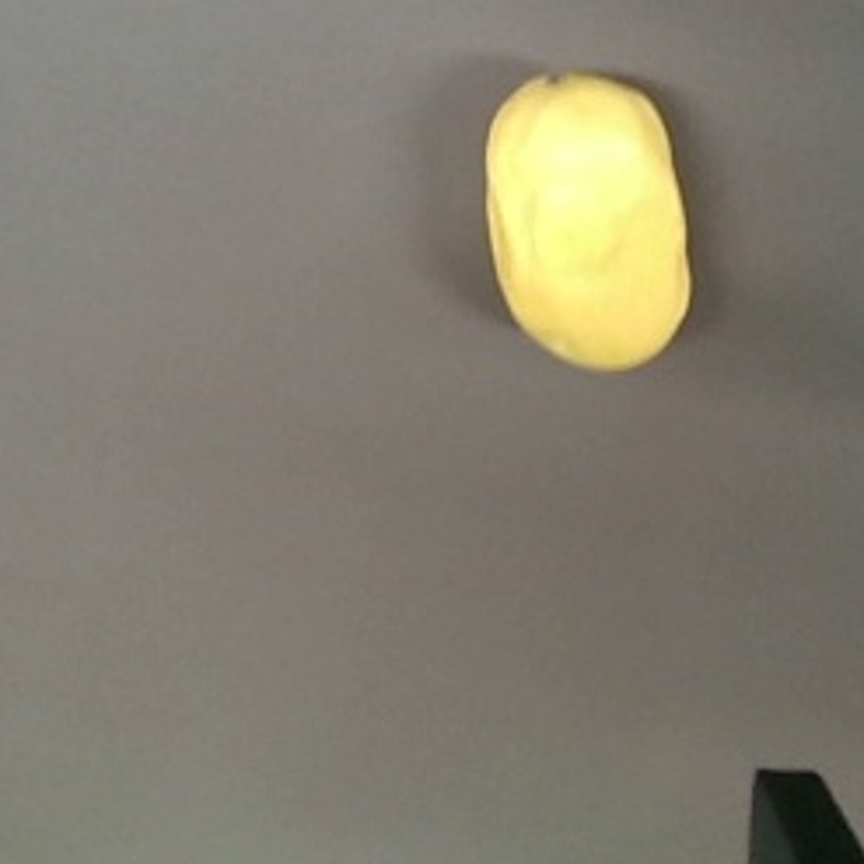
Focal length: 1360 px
How wide is the potato seen at [589, 218] from the gripper's point of view (meters)? Format: JSON
Answer: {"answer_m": 0.055}
Please estimate the real-world length of the potato seen at [589, 218], taking its longest visible dimension. Give it in meters. Format: JSON
Answer: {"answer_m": 0.084}
I want to know how far the potato seen at [589, 218] is from the camera. Give it in meters. Format: JSON
Answer: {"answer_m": 0.354}
